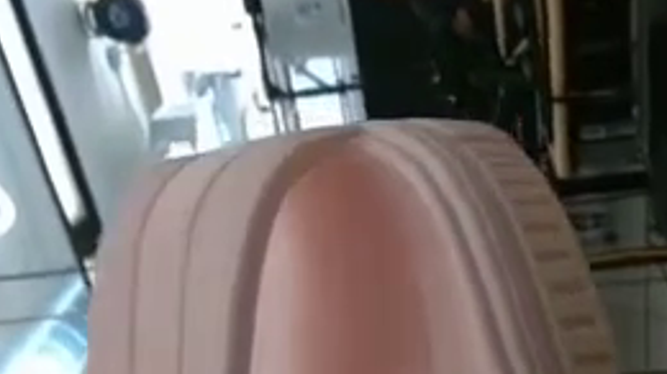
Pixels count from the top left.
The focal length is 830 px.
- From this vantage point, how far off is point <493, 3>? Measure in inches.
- 106.5 in.
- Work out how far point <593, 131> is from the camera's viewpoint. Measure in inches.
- 113.3 in.
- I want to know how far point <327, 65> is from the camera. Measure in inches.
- 180.0 in.
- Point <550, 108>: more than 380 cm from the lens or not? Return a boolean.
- False
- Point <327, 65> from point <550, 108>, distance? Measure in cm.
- 213.3 cm.
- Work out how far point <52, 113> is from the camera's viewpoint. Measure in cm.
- 274.3 cm.
